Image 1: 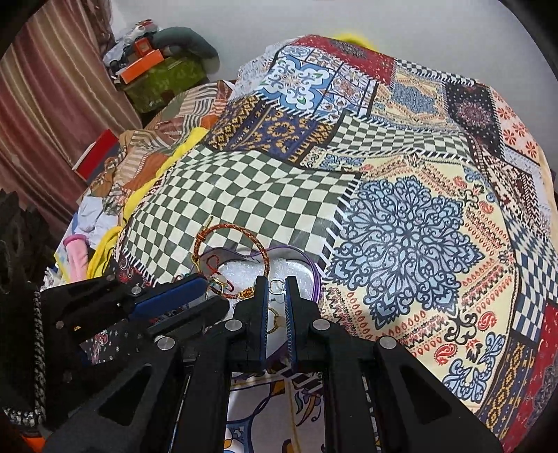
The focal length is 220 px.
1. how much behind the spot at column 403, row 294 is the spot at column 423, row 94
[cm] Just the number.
19.9
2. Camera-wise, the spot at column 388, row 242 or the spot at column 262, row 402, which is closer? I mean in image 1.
spot at column 262, row 402
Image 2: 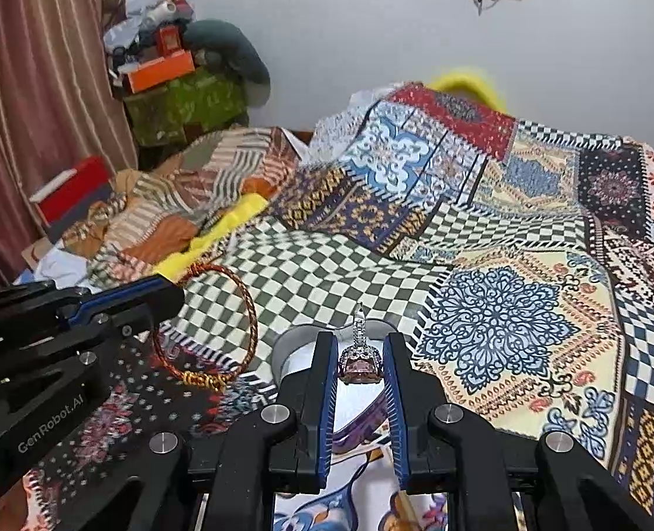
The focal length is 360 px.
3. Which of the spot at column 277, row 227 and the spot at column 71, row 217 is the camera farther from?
spot at column 71, row 217
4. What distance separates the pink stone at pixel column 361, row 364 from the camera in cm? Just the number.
12.4
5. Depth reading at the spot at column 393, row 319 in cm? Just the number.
30.2
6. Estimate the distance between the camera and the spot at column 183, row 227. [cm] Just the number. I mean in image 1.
20.7
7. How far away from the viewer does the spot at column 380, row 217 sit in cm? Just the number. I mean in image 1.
15.7
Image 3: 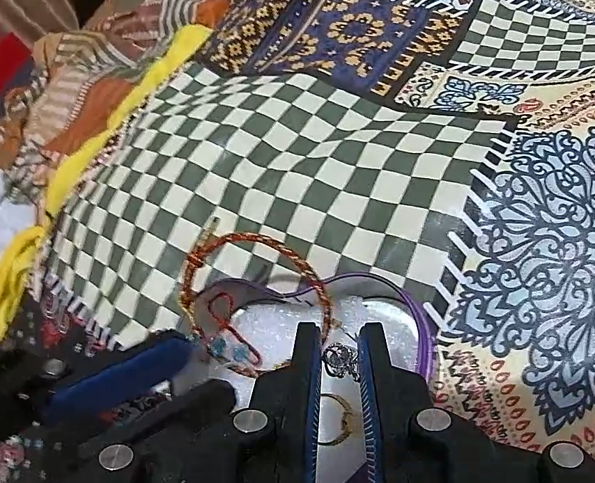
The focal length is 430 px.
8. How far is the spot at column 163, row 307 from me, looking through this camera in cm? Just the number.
20.4
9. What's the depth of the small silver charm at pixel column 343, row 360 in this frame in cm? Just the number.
14.8
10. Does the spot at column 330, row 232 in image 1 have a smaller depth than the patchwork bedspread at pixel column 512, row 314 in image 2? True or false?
True.
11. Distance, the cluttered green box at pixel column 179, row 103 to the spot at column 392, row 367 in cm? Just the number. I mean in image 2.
151.9
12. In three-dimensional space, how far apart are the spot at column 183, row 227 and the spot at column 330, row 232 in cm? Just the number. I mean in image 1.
14.2
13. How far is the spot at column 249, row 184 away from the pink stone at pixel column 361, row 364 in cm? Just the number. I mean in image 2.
83.7
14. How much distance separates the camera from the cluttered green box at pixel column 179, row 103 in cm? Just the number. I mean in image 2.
129.7
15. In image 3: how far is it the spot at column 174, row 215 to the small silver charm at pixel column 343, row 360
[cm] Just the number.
11.9
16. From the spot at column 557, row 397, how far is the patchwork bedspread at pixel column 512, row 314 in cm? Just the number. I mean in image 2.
8.9
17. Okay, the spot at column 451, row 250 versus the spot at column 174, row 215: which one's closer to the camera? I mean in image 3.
spot at column 451, row 250
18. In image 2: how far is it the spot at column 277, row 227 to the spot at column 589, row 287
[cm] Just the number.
35.5
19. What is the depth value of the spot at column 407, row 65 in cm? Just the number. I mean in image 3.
25.4
